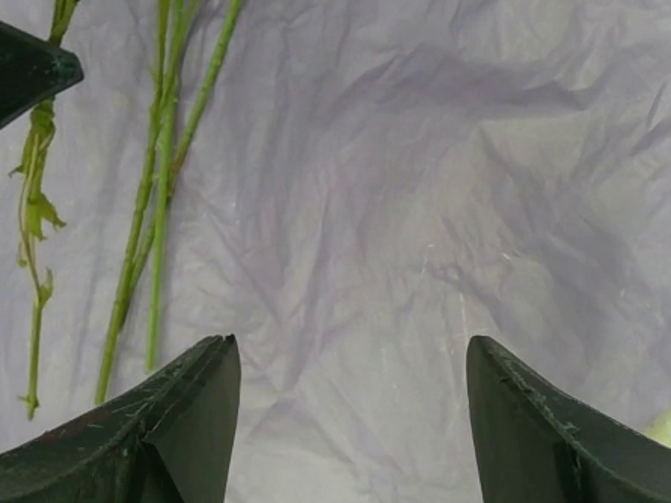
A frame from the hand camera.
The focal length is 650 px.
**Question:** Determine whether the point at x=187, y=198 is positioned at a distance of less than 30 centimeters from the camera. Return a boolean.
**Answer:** False

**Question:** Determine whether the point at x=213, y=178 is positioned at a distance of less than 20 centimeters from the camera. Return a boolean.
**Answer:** False

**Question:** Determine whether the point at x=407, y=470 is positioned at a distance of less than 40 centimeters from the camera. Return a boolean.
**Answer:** True

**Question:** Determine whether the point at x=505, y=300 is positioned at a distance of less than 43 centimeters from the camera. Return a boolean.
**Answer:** True

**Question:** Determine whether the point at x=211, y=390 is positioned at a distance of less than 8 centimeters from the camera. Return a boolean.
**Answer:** False

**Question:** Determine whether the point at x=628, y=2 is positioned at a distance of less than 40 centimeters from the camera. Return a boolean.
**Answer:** True

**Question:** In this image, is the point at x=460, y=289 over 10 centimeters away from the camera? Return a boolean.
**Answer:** True

